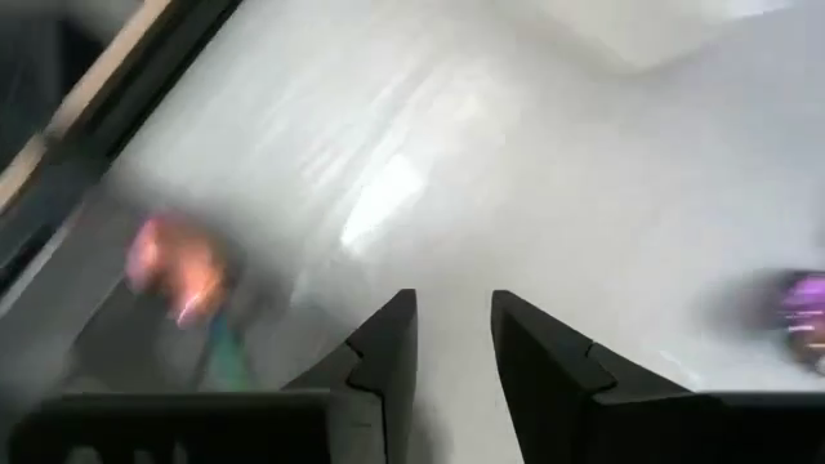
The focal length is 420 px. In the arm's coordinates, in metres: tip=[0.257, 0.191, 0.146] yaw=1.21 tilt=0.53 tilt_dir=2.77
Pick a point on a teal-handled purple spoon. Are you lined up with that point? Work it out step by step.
Teal-handled purple spoon: at (192, 290)
Spot straight below the gripper: (431, 312)
Offset right in the image ≈ -0.154 m
Offset up in the image ≈ 0.014 m
Image right, in the arm's axes = (cos(yaw), sin(yaw)) = (cos(1.21), sin(1.21)) = (0.353, 0.936)
Image up, in the arm's axes = (-sin(yaw), cos(yaw)) = (-0.936, 0.353)
Move = offset right * image right + offset up * image up = -0.154 * (0.353, 0.936) + 0.014 * (-0.936, 0.353) = (-0.067, -0.139) m
Goal = tip + move = (0.257, 0.191) + (-0.067, -0.139) = (0.190, 0.052) m
Distance to move = sqrt((-0.067)^2 + (-0.139)^2) = 0.154 m
Lined up (within 0.02 m)? 0.154 >= 0.02, so no
